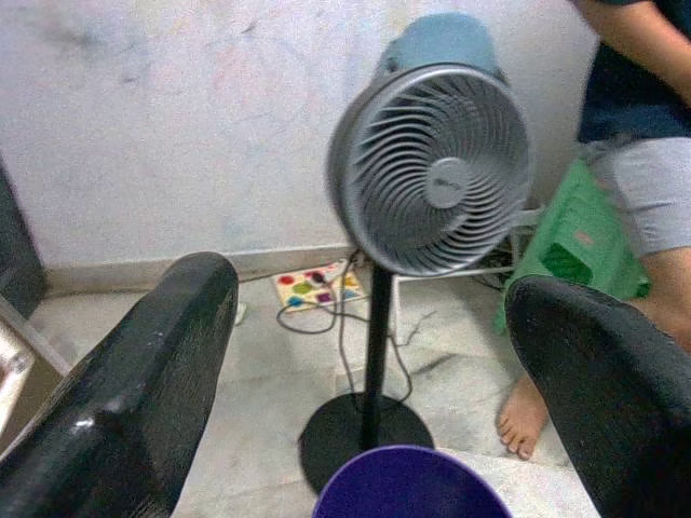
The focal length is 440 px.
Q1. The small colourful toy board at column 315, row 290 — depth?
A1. About 52.8in.

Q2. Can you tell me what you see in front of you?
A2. A grey fan on a black stand is in a room with a marked pale wall, with a colourful board and cables on the floor behind it and a barefoot person on the right.

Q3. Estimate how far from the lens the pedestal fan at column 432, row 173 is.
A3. About 19.4in.

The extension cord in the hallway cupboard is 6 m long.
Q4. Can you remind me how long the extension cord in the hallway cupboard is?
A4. 6 m

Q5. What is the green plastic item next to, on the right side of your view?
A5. The person's leg

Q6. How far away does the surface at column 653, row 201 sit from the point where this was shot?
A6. About 28.5in.

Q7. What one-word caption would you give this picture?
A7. Fan

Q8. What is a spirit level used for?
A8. It is used to check whether a surface is perfectly horizontal or vertical.

